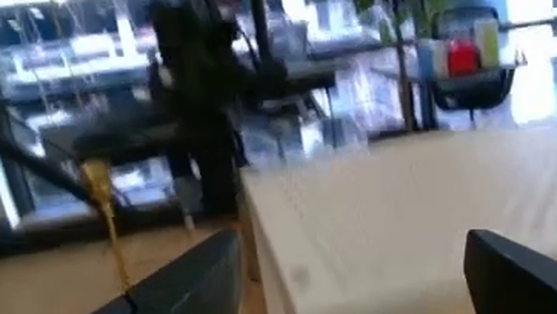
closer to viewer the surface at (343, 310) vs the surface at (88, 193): The surface at (343, 310)
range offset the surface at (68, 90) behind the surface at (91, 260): 248.3 centimetres
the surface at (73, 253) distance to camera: 71.2 centimetres
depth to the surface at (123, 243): 71.9 centimetres
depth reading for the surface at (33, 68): 312.1 centimetres
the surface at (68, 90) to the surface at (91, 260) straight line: 274.6 centimetres
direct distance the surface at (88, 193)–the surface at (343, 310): 61.1 centimetres
